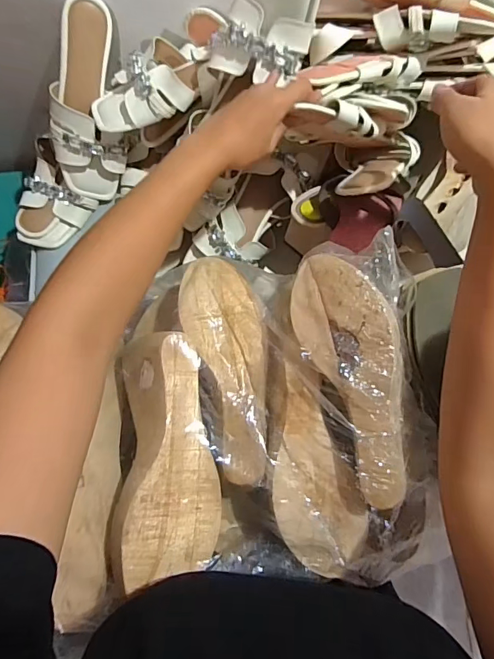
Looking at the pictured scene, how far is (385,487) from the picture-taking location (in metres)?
0.33

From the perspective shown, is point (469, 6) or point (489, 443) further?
point (469, 6)

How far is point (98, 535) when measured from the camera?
0.34m

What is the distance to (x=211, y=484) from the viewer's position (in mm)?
344

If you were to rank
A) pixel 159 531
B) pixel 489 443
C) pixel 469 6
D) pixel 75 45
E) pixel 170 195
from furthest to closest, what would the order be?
1. pixel 75 45
2. pixel 469 6
3. pixel 170 195
4. pixel 159 531
5. pixel 489 443

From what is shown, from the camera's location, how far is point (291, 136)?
501mm

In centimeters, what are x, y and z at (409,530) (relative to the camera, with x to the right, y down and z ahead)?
(12.8, 15.8, 34.2)

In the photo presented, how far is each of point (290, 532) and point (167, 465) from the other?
12.2 centimetres

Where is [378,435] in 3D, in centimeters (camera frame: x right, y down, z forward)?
(10.1, 8.1, 33.2)

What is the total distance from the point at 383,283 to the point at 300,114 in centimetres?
19.6

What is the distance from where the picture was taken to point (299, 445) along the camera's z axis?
0.37 meters

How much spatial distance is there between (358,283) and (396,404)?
0.10 meters

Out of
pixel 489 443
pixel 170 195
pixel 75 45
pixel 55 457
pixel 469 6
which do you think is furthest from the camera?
pixel 75 45

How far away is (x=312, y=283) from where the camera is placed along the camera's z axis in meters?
0.36

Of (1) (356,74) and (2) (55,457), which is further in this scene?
(1) (356,74)

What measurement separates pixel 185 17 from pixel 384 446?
56.2 cm

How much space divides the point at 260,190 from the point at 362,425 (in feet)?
1.17

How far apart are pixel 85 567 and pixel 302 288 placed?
0.27 metres

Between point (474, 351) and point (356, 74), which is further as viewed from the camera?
point (356, 74)

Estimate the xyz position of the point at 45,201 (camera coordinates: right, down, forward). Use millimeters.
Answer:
(-291, -186, 623)

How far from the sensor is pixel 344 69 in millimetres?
494

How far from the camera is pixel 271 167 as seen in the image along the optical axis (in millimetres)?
556

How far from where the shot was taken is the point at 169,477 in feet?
1.08
